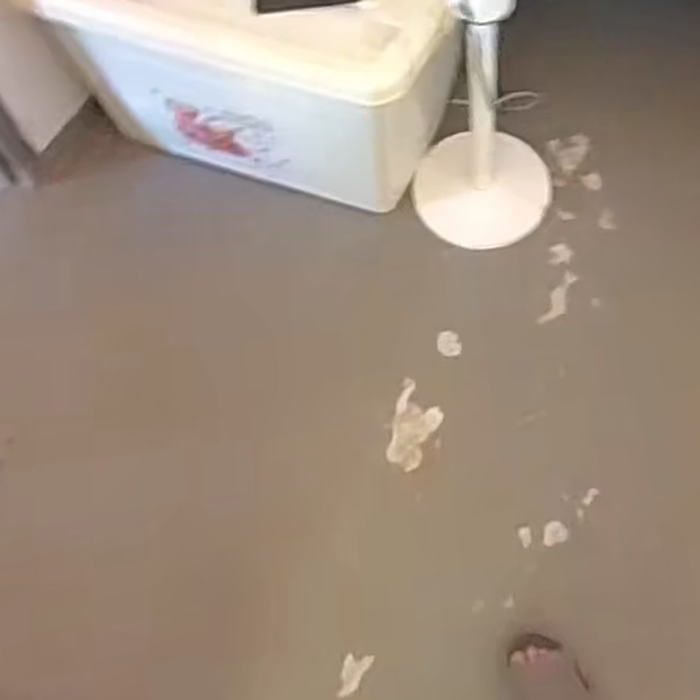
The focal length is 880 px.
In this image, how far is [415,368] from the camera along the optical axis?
1567 millimetres

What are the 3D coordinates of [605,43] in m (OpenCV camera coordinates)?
(0.470, -0.562, 1.523)

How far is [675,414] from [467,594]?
0.454m

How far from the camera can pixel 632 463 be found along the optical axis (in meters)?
1.537

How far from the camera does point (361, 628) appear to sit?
152.8 cm

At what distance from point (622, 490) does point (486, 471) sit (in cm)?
23.7

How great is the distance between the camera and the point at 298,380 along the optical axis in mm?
1595

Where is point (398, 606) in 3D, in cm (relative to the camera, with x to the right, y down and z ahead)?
(8.6, 39.9, 153.7)

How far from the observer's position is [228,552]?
1.524 m

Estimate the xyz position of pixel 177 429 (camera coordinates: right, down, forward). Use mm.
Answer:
(-279, 118, 1560)

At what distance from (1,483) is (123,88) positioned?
626mm

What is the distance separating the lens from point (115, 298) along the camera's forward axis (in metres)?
1.607

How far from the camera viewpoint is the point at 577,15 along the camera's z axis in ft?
4.983

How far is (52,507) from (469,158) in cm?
85.1

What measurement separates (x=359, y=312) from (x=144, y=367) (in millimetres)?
375

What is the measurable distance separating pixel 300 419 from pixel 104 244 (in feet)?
1.542

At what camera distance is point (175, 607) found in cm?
148.3

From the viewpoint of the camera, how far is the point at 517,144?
5.081 ft
